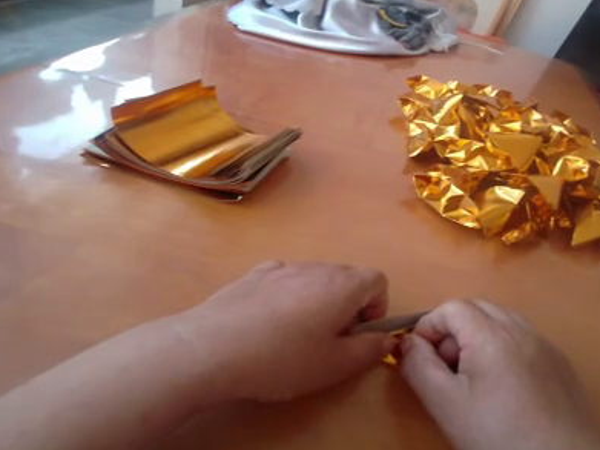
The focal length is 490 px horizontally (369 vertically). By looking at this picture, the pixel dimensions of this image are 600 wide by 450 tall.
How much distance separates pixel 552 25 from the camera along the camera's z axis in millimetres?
1190

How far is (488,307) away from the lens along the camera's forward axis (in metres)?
0.332

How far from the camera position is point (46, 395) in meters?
0.241

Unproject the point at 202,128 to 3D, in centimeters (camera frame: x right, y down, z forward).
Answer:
(-9.0, -12.2, 46.7)

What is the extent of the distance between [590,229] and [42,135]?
20.75 inches

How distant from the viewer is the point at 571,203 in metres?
0.475

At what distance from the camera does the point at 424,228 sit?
46.8cm

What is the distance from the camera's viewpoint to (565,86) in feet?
3.055

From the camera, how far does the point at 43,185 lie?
43.7cm

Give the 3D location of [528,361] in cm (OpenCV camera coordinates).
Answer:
(12.5, 9.5, 28.1)

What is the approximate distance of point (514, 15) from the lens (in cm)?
126.8

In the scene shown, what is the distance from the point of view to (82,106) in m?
0.538

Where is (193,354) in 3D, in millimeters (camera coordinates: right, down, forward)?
(-42, 68, 252)
